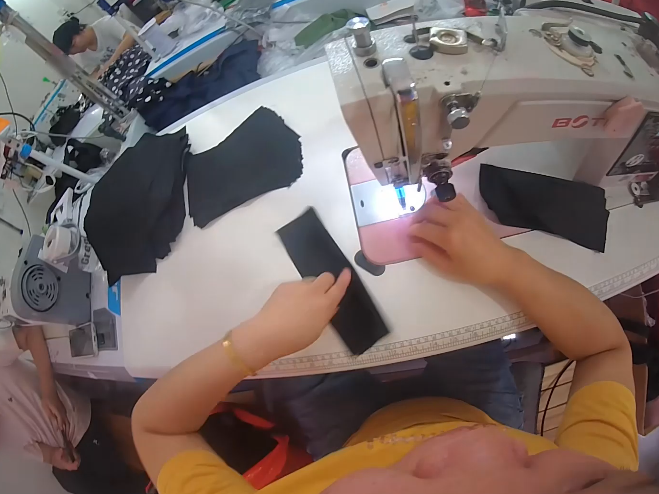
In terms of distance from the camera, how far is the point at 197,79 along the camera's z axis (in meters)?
0.693

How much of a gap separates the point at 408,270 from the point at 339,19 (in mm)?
686

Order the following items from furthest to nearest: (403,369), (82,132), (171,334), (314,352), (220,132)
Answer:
1. (82,132)
2. (403,369)
3. (220,132)
4. (171,334)
5. (314,352)

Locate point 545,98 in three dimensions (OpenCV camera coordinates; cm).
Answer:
(15.6, -10.9, 15.0)

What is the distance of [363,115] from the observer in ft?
0.584

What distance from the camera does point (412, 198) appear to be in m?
0.375

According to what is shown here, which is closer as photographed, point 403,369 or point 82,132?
point 403,369

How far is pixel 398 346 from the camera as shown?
33.4cm

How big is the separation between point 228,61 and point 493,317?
838 mm

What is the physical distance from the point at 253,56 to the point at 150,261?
58.4cm

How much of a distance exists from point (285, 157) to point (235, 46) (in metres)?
0.531

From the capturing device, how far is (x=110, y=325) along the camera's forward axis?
494 millimetres

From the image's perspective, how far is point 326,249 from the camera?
15.24 inches

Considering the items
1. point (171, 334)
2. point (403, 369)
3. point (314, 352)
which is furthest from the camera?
point (403, 369)

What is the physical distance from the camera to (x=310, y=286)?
31.0cm

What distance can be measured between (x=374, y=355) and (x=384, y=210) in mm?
185

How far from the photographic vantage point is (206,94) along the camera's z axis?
0.675 meters

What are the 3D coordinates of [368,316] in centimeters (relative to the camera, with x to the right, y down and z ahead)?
(4.7, 8.4, 34.4)

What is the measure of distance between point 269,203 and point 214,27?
727 mm

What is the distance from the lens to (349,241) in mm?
385

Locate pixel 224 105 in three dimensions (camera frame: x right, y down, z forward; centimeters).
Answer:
(-22.3, -30.3, 54.7)

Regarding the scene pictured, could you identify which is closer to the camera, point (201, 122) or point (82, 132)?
point (201, 122)

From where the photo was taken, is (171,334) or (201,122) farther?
(201,122)
